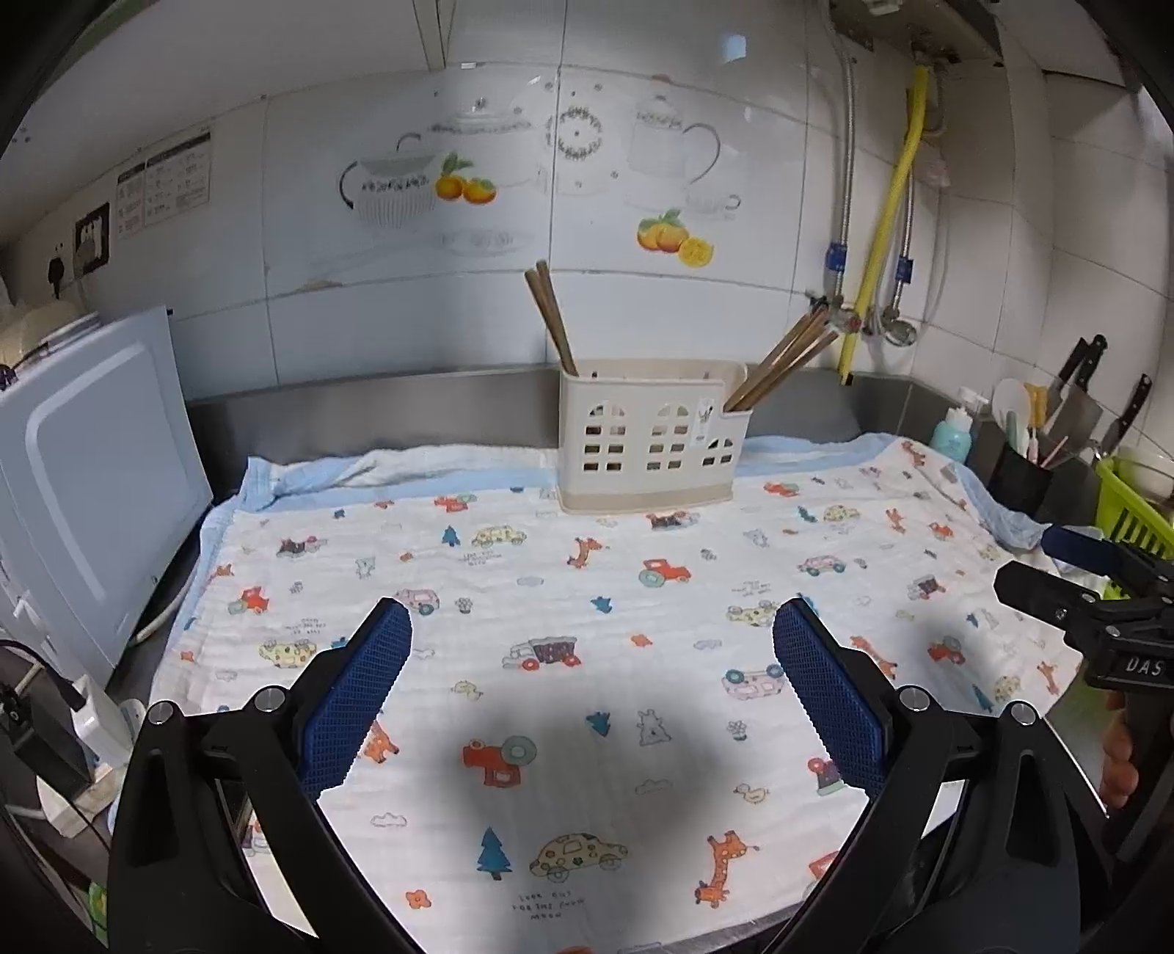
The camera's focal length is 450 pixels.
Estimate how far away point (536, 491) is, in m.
0.484
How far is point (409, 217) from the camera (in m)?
0.393
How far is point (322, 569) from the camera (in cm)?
34.8
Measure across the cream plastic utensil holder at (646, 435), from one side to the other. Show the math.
Physical size ≈ 15.4 cm
Opposite edges: (654, 360), (654, 510)
Apparent size = 510 − 360 = 150 px
